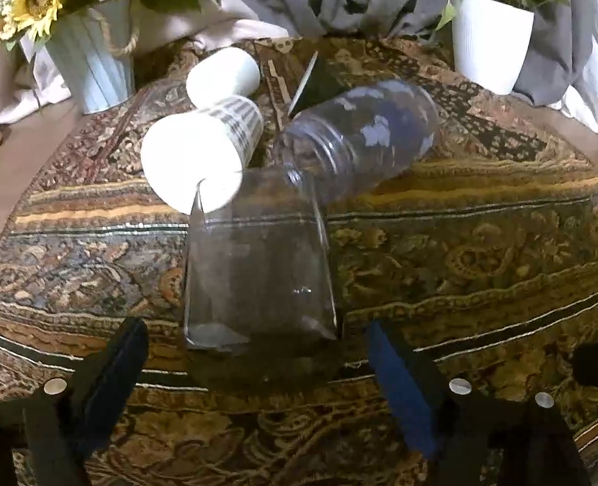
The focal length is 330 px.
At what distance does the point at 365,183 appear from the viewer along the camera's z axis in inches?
7.98

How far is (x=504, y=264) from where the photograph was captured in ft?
0.605

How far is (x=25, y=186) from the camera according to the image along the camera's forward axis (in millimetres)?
264

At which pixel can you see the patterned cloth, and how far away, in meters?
(473, 255), 0.190 meters

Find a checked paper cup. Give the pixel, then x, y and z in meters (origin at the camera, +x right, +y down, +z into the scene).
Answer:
[201,154], at (-0.059, -0.054, 0.188)

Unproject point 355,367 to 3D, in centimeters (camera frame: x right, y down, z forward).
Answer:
(2.7, 5.8, 14.5)

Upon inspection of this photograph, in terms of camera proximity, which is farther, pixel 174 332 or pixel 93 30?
pixel 93 30

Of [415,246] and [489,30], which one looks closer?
[415,246]

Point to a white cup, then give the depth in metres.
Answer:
(223, 77), 0.310 metres

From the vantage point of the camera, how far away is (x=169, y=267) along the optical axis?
18.6cm

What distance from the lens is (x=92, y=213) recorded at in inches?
8.82

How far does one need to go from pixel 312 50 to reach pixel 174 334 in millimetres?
515

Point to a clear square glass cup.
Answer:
(260,266)

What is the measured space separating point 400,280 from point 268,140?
0.182m

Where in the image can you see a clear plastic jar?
[361,138]

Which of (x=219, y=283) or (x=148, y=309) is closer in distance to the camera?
(x=219, y=283)

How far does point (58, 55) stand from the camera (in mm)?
300

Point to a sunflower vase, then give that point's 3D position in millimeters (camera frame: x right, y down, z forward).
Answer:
[95,53], at (-266, -257, 321)

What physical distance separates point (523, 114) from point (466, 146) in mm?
198

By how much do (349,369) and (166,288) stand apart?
109 millimetres

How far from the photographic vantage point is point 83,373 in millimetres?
68

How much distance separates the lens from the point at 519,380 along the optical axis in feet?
0.429

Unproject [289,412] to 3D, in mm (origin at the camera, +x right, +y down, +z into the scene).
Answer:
(-2, 74, 129)
